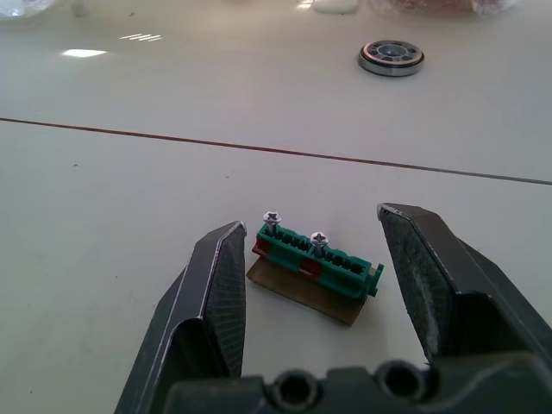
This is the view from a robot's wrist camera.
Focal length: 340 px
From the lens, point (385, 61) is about 23.6 cm away.
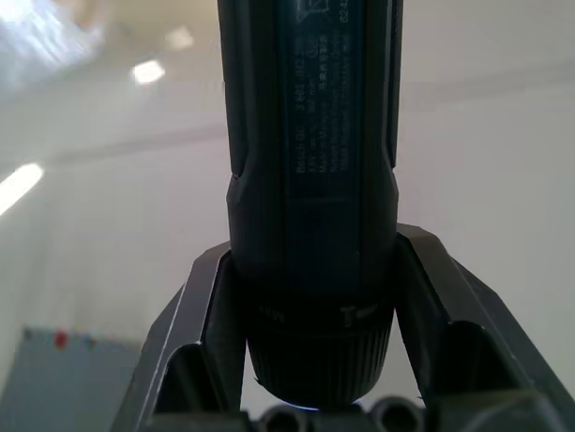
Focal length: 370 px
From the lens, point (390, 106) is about 6.3 cm away.
